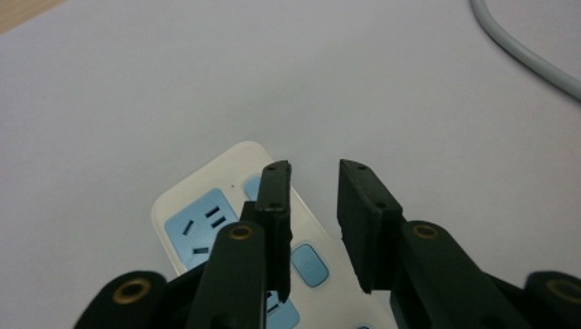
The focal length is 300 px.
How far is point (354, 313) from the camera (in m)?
0.127
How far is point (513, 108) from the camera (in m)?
0.183
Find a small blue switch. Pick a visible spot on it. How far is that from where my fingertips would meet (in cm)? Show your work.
Where the fingertips would meet: at (315, 184), depth ≈ 11.4 cm
Small blue switch: at (311, 269), depth ≈ 13.5 cm
Ahead = object depth − fingertip depth = 13.5 − 11.4 = 2.1 cm
Right of the fingertips ≈ 0.0 cm
Down from the fingertips ≈ 4.0 cm
Straight-line distance = √(ahead² + right² + down²) = √(2.1² + 0.0² + 4.0²) = 4.5 cm
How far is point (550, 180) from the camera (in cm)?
16.6
